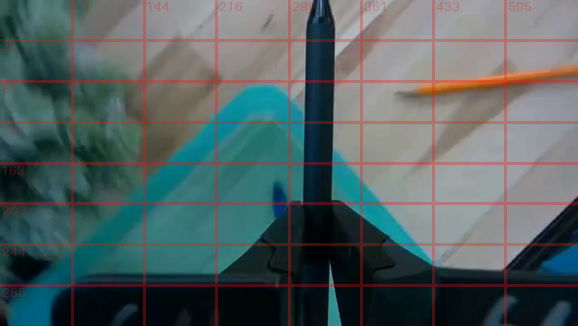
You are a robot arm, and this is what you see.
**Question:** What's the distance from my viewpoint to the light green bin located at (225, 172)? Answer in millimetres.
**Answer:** 220 mm

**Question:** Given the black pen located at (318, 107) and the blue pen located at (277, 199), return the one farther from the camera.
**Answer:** the blue pen

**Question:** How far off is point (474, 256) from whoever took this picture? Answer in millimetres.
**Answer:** 249 mm

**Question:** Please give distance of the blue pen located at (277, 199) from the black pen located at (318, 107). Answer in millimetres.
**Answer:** 143 mm

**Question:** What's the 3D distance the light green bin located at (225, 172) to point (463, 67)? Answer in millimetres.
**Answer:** 201 mm

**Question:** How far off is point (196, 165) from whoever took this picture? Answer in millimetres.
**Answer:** 217 mm

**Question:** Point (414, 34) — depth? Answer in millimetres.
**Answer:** 220 mm

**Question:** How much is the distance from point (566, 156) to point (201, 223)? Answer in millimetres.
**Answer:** 305 mm

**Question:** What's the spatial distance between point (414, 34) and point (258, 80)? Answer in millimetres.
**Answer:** 123 mm

